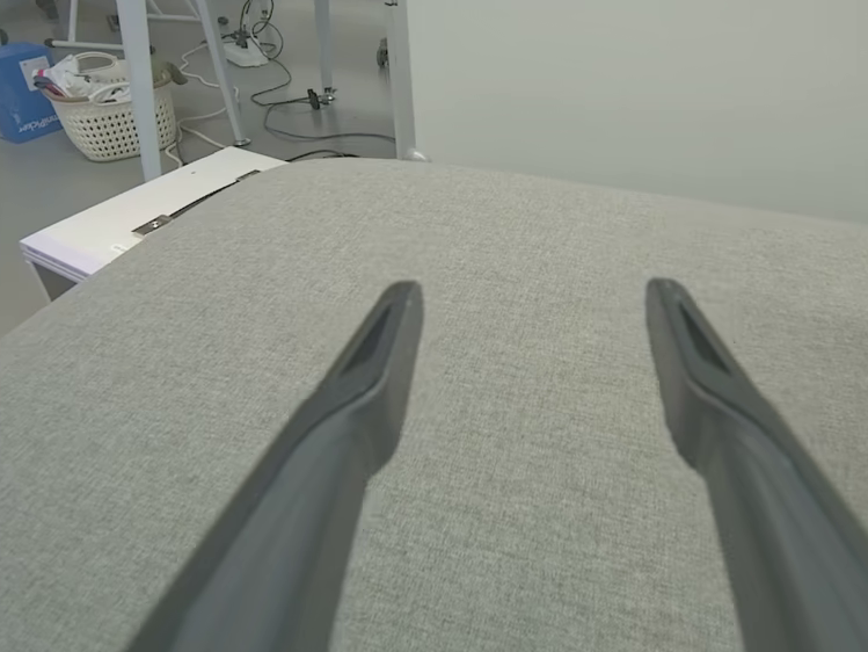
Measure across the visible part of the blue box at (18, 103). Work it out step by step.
Real span: about 21.1 cm
Endpoints: (4, 46), (27, 140)
Span in the image = sqrt((27 - 4)^2 + (140 - 46)^2) = 97 px
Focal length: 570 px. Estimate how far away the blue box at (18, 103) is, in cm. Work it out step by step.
Distance from the camera = focal length * real span / span in the image = 570 * 21.1 / 97 = 124.0 cm
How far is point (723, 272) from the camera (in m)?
0.324
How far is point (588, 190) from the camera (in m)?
0.424
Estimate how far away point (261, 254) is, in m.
0.338
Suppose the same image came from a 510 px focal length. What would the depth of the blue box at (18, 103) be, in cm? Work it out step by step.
Distance from the camera = focal length * real span / span in the image = 510 * 21.1 / 97 = 110.9 cm
